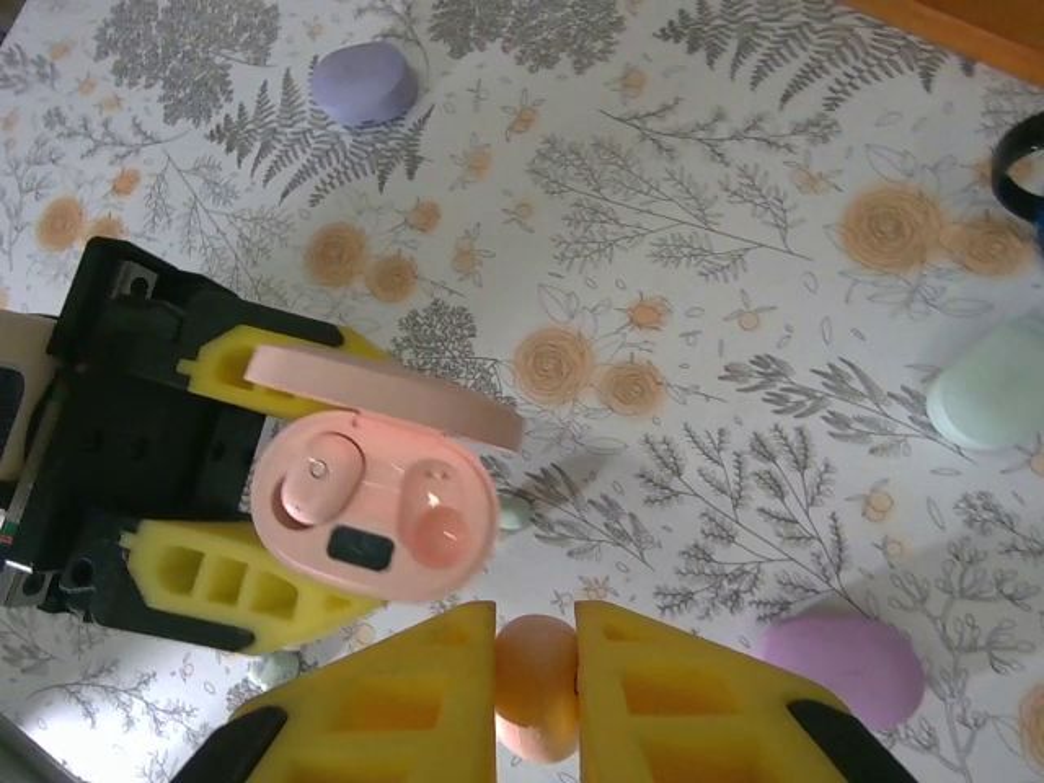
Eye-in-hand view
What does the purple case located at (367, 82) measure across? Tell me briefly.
About 2.4 inches across.
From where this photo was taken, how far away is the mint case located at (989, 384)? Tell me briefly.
Roughly 9.9 inches from the viewpoint.
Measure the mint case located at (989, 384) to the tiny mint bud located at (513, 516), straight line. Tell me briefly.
About 8.3 inches, straight-line.
